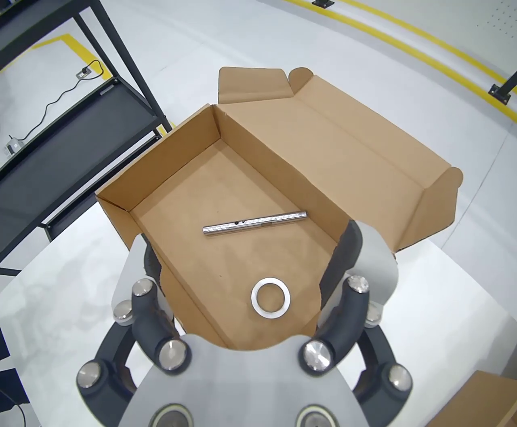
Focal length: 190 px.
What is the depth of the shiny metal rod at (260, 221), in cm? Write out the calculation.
Real size ≈ 15.1 cm
Endpoints: (202, 231), (306, 214)
Size in the image = √((306 - 202)² + (231 - 214)²) = 105 px
Depth = focal length · real size / size in the image = 190 · 15.1 / 105 = 27.3 cm
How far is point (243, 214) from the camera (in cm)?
29.6
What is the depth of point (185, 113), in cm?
103.1
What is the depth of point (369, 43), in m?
1.09
